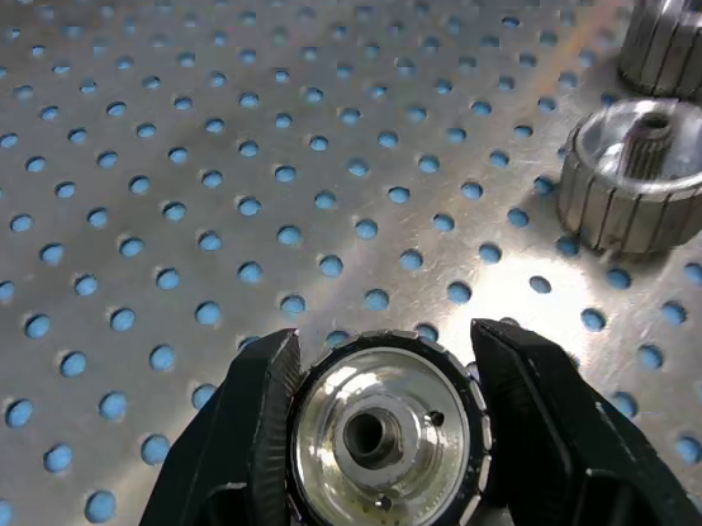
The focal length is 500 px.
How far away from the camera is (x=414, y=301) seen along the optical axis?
135mm

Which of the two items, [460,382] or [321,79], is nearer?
[460,382]

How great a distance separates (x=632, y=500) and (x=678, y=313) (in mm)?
87

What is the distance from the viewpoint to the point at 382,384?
91mm

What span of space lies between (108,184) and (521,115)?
0.138 meters

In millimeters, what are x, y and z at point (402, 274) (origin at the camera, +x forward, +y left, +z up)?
(140, -14, -3)

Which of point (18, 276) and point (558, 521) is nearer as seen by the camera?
point (558, 521)

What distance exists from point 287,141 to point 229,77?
0.131 feet

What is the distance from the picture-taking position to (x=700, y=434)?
11.5cm

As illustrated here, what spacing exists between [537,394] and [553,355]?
1.0cm

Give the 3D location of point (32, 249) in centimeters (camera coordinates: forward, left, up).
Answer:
(14.6, 9.5, 0.4)

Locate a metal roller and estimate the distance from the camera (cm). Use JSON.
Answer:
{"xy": [380, 454], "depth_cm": 8.3}

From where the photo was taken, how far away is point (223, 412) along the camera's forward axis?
0.243ft

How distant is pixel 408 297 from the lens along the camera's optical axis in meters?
0.136

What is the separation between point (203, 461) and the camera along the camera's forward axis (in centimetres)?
6.6

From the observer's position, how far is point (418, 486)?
0.080 metres

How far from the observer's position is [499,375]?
88mm

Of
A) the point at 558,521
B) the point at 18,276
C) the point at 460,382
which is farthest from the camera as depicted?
the point at 18,276
